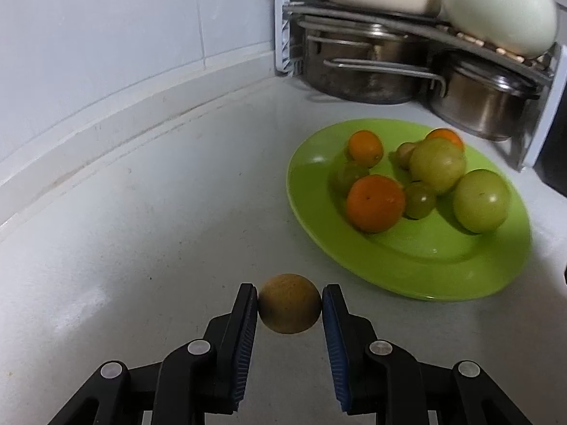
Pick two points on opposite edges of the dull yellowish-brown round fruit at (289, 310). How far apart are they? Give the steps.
True span ≈ 2.5 cm
Edges: (289, 273), (289, 334)
Span in pixels = 334 − 273 = 61 px
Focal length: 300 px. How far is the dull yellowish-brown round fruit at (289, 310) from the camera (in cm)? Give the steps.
Distance = focal length × true span ÷ span in pixels = 300 × 2.5 ÷ 61 = 12.3 cm
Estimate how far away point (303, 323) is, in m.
0.115
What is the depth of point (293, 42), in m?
0.410
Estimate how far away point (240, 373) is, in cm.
7.2
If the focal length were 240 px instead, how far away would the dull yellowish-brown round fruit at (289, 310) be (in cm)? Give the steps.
Distance = focal length × true span ÷ span in pixels = 240 × 2.5 ÷ 61 = 9.8 cm
